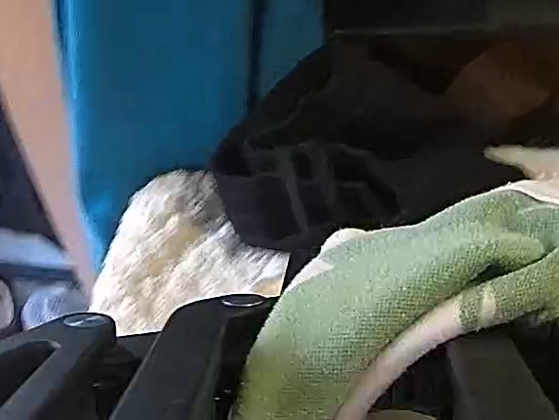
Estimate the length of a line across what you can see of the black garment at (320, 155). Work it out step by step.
Actual size ≈ 19.3 cm
Endpoints: (222, 198), (442, 103)
Size in the image = sqrt((442 - 222)^2 + (198 - 103)^2) = 240 px
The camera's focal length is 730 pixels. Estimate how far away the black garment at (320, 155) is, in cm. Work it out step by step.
Distance = focal length * actual size / size in the image = 730 * 19.3 / 240 = 58.7 cm
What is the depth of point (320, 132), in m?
0.562
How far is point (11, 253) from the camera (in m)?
1.284
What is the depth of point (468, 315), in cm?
9.4
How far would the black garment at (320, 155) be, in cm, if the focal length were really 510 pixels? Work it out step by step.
Distance = focal length * actual size / size in the image = 510 * 19.3 / 240 = 41.0 cm
